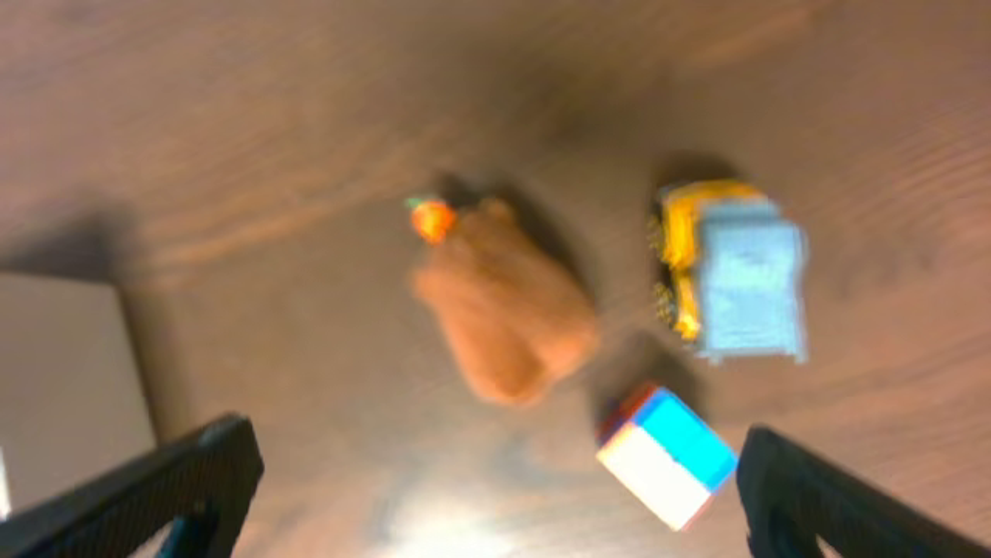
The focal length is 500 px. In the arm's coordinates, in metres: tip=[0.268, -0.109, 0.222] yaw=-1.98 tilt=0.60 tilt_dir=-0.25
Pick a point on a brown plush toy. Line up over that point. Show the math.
Brown plush toy: at (507, 301)
Where the gripper would land: (527, 397)
Offset right in the image ≈ -0.009 m
Offset up in the image ≈ 0.049 m
Image right, in the arm's axes = (cos(yaw), sin(yaw)) = (cos(-1.98), sin(-1.98)) = (-0.398, -0.917)
Image up, in the arm's axes = (-sin(yaw), cos(yaw)) = (0.917, -0.398)
Move = offset right × image right + offset up × image up = -0.009 × (-0.398, -0.917) + 0.049 × (0.917, -0.398) = (0.049, -0.011) m
New position = tip + move = (0.268, -0.109) + (0.049, -0.011) = (0.317, -0.120) m
Distance to move = √(0.049² + (-0.011)²) = 0.050 m
Lined up already (within 0.02 m)? 0.050 ≥ 0.02, so no
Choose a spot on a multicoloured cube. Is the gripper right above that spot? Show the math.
Multicoloured cube: at (666, 454)
Where the gripper would land: (527, 397)
Offset right in the image ≈ 0.072 m
Offset up in the image ≈ -0.029 m
Image right, in the arm's axes = (cos(yaw), sin(yaw)) = (cos(-1.98), sin(-1.98)) = (-0.398, -0.917)
Image up, in the arm's axes = (-sin(yaw), cos(yaw)) = (0.917, -0.398)
Move = offset right × image right + offset up × image up = 0.072 × (-0.398, -0.917) + (-0.029) × (0.917, -0.398) = (-0.055, -0.054) m
New position = tip + move = (0.268, -0.109) + (-0.055, -0.054) = (0.213, -0.163) m
Distance to move = √((-0.055)² + (-0.054)²) = 0.077 m
Lined up (within 0.02 m)? 0.077 ≥ 0.02, so no
